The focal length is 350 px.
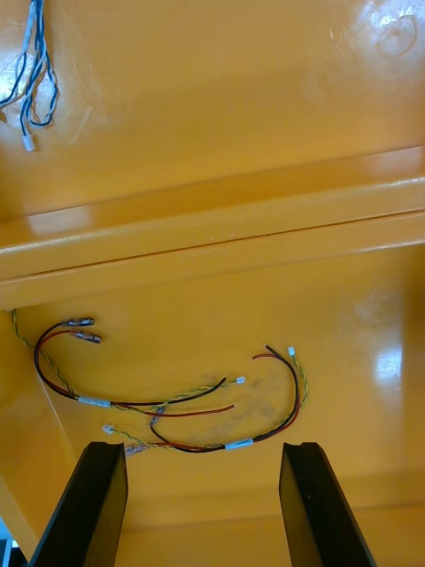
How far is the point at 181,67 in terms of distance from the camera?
183 mm

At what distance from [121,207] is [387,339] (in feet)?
0.661

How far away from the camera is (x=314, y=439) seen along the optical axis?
28.3 cm

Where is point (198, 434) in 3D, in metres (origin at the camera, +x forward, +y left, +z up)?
(0.281, 0.005, -0.122)

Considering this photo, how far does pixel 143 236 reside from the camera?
0.156m

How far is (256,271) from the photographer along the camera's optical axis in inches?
8.97

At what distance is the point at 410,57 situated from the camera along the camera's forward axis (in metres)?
0.181

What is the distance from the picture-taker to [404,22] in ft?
0.575

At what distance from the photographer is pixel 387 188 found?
0.145 metres

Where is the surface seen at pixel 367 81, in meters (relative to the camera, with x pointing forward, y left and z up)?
(0.185, -0.087, 0.109)

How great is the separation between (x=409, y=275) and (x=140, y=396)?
0.210 metres

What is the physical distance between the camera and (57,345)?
0.251 meters

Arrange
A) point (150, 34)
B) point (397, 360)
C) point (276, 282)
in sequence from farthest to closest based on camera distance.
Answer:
point (397, 360) > point (276, 282) > point (150, 34)

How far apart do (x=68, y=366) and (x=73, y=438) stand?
72mm

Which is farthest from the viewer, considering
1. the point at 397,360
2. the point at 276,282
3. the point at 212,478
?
the point at 212,478

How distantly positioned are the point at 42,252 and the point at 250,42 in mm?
148

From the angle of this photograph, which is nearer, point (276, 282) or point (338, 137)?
point (338, 137)

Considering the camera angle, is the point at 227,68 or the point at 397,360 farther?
the point at 397,360

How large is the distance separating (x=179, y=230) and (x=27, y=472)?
0.679 ft

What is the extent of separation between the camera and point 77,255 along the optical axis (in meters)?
0.159

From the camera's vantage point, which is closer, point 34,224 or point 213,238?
point 213,238

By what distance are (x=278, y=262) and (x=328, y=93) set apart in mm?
104

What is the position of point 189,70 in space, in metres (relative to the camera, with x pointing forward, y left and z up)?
(0.184, 0.008, 0.113)
